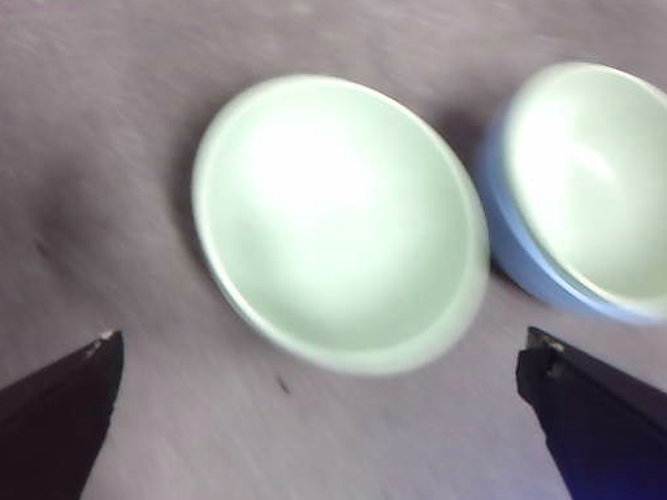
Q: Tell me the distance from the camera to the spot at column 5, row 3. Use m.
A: 0.295 meters
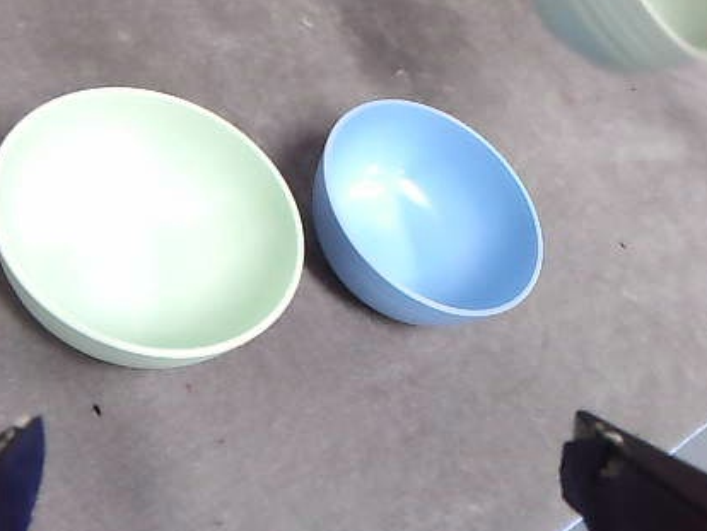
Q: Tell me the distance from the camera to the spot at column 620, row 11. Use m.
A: 0.359 meters
